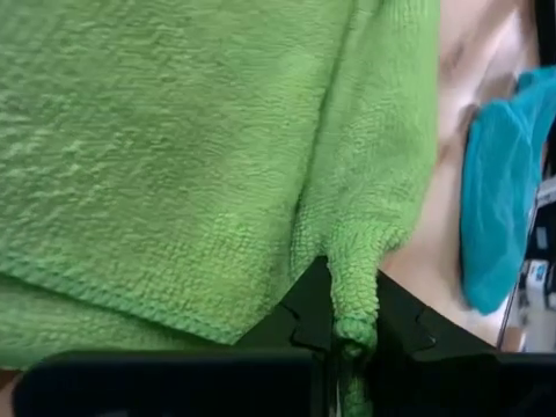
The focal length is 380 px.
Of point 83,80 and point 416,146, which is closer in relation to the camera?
point 83,80

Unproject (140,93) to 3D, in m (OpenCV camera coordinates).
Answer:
(-0.029, -0.025, 0.083)

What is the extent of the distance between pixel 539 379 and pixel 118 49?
0.088 m

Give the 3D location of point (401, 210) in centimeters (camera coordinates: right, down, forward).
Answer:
(3.5, 0.0, 10.5)

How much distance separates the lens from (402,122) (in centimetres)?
11.2

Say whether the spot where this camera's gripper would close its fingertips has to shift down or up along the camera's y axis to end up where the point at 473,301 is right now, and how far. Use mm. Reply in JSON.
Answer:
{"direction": "down", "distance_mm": 44}

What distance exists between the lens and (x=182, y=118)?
0.090 m

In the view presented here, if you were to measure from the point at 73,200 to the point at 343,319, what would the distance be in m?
0.058

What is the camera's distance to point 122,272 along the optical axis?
83 mm

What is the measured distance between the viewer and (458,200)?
0.762 ft

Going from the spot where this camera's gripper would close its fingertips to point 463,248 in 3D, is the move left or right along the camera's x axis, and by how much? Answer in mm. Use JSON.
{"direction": "right", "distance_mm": 102}

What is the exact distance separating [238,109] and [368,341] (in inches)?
2.60

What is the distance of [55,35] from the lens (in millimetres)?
72

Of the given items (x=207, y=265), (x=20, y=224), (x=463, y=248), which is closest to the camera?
(x=20, y=224)

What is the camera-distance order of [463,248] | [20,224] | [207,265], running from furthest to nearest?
1. [463,248]
2. [207,265]
3. [20,224]

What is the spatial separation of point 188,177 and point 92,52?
0.105 feet

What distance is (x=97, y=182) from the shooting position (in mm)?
79

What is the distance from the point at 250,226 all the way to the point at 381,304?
0.138ft

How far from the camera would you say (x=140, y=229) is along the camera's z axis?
87 mm

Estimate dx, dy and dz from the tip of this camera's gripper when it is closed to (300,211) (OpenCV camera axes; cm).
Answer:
(-1.4, -1.9, 0.3)

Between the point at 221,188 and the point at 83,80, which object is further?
the point at 221,188

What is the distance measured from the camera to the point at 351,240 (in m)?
0.098

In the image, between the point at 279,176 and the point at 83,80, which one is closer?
the point at 83,80

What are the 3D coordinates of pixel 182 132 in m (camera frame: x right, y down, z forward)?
(-0.022, -0.018, 0.091)

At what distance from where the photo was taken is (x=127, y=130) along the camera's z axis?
0.269ft

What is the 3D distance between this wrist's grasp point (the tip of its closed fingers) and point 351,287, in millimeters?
27
